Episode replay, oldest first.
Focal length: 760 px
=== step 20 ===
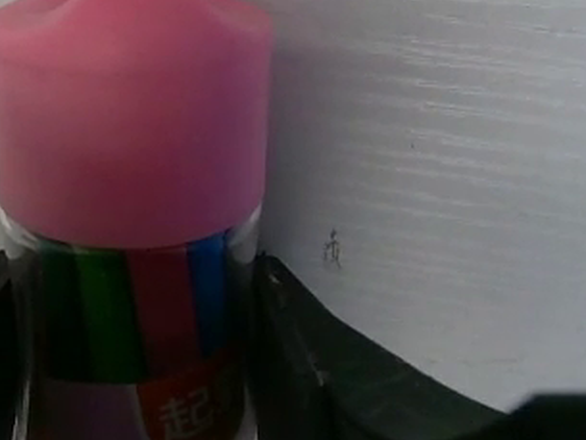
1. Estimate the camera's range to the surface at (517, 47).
12.9 centimeters
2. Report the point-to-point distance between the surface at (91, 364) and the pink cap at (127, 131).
3.8 centimeters
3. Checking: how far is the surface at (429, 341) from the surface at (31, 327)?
8.0 centimeters
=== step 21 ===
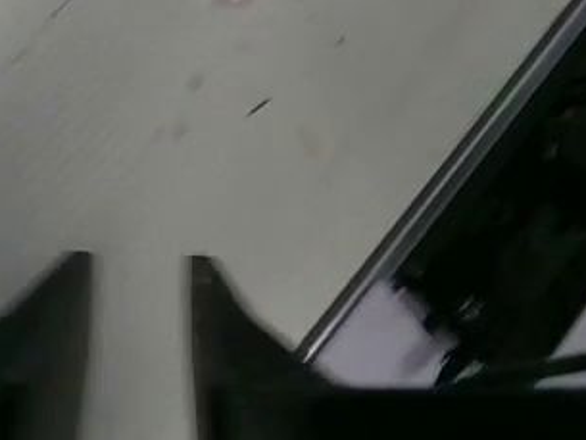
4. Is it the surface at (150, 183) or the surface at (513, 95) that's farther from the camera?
the surface at (513, 95)
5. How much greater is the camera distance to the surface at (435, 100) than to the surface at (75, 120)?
8.5 centimeters
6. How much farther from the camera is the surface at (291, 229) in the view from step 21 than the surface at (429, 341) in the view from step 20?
12.6 centimeters
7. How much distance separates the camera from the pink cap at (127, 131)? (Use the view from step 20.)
10.0 centimeters
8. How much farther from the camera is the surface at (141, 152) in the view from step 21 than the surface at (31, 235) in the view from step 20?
13.2 centimeters
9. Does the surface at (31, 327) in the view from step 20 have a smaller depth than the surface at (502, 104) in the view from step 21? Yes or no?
yes
